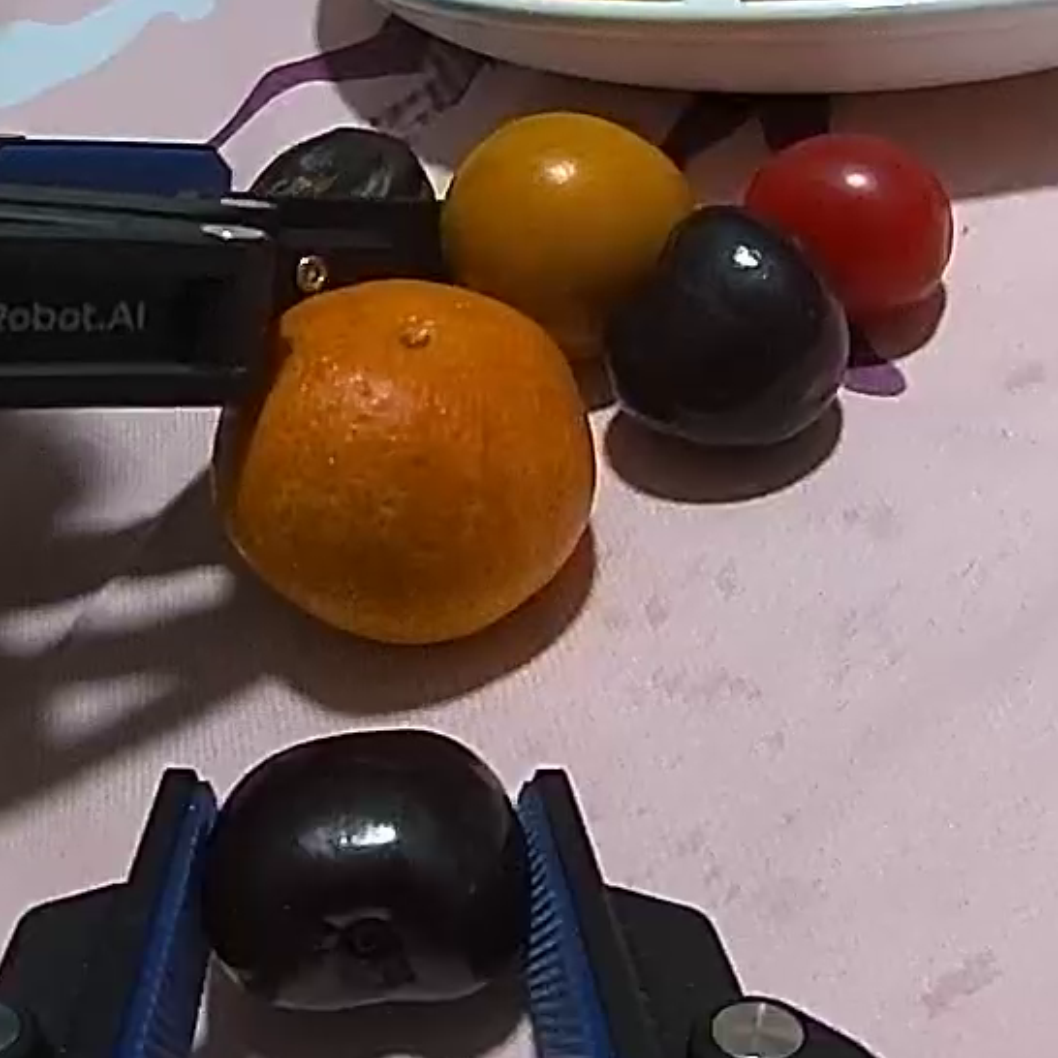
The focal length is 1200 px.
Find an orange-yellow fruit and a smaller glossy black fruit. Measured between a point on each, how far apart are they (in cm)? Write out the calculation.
Orange-yellow fruit: pixel (409, 473), depth ≈ 13.0 cm
Smaller glossy black fruit: pixel (731, 334), depth ≈ 14.4 cm
Offset in the image plane ≈ 4.5 cm
Depth offset = 14.4 - 13.0 = 1.4 cm
Total distance = √(offset in the image plane² + depth offset²) = √(4.5² + 1.4²) = 4.7 cm
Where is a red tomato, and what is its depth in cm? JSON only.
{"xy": [861, 202], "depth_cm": 15.3}
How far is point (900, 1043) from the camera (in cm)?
10.2
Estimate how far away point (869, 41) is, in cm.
16.6
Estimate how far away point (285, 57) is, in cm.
28.6
